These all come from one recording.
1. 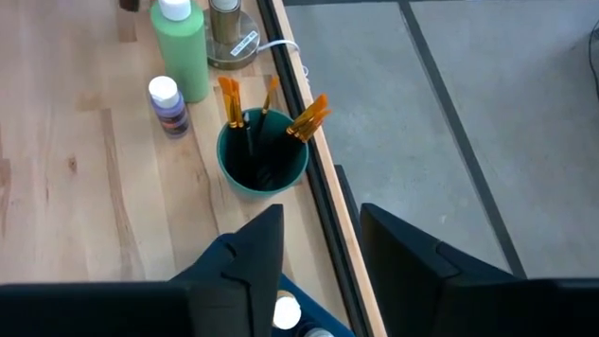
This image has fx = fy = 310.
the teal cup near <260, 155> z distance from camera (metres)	0.345
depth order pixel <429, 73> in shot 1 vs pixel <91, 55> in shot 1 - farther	pixel <429, 73> in shot 1
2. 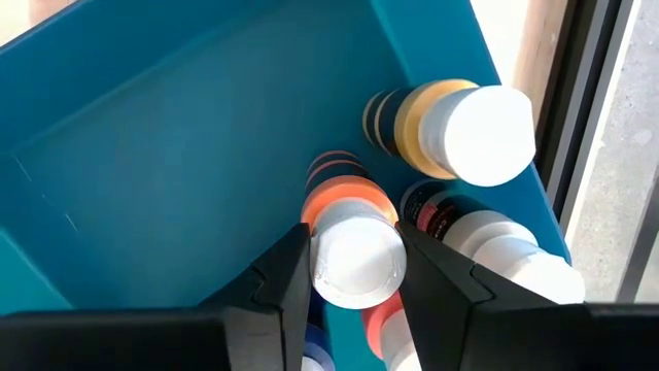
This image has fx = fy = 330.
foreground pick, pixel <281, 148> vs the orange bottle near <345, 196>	orange bottle near <345, 196>
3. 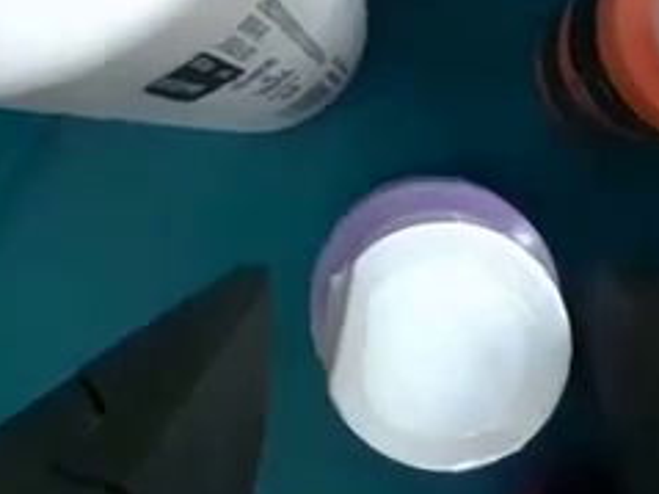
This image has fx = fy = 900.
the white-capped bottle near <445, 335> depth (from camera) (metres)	0.096
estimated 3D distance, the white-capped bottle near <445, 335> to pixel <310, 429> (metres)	0.115
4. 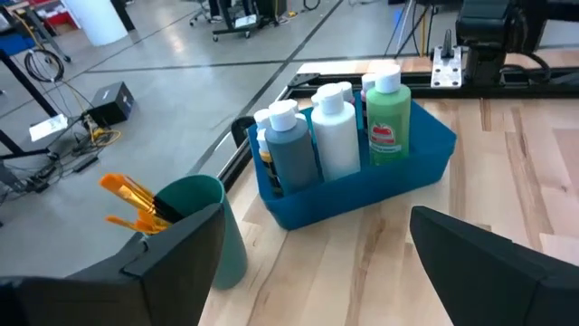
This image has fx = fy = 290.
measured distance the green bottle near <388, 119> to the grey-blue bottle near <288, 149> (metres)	0.120
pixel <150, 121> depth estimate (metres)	2.651
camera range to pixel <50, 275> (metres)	1.549
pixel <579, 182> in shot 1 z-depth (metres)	1.669
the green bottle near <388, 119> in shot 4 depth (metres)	0.329
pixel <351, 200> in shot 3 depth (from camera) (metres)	0.199
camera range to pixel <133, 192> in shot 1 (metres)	0.369
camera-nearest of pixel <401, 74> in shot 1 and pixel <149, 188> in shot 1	pixel <149, 188> in shot 1
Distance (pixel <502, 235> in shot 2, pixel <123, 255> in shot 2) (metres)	0.196
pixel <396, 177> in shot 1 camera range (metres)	1.430
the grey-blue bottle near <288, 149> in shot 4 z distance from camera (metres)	0.309
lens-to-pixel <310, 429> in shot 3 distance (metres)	0.206
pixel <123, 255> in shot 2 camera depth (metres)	0.193
